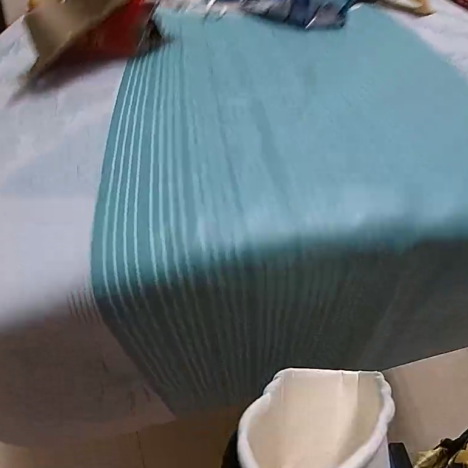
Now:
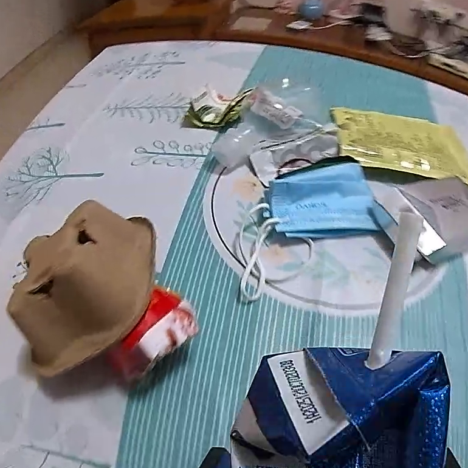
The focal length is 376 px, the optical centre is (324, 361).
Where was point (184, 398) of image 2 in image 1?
[179, 50]
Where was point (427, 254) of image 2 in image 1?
out of view
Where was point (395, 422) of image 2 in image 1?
moved
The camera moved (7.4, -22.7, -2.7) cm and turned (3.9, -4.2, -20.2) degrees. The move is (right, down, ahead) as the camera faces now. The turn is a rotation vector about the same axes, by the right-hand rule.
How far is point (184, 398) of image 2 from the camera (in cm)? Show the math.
In image 1: (179, 50)
Lens distortion: too large to triangulate
Depth by eye ≈ 20.9 cm
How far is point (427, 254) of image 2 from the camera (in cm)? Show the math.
In image 1: out of view, so can't triangulate
Depth by eye ≈ 25.6 cm
